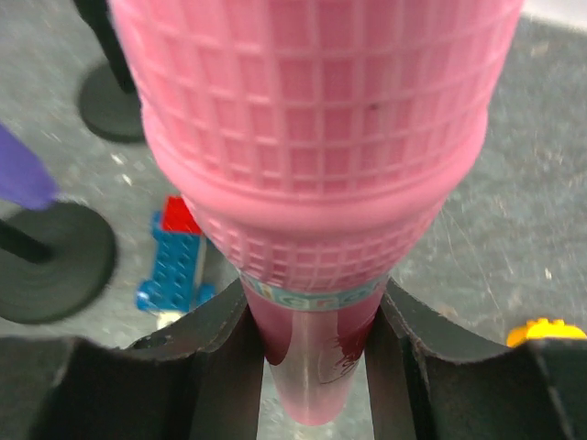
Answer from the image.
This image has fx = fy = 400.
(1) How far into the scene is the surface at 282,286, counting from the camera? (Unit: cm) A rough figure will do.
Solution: 7 centimetres
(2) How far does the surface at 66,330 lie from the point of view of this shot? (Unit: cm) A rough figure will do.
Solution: 34 centimetres
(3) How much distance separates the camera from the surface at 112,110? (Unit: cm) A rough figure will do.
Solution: 40 centimetres
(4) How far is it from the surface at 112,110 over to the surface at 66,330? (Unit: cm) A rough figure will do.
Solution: 21 centimetres
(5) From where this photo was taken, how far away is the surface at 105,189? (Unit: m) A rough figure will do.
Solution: 0.39 metres
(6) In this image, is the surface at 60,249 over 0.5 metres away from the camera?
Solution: No
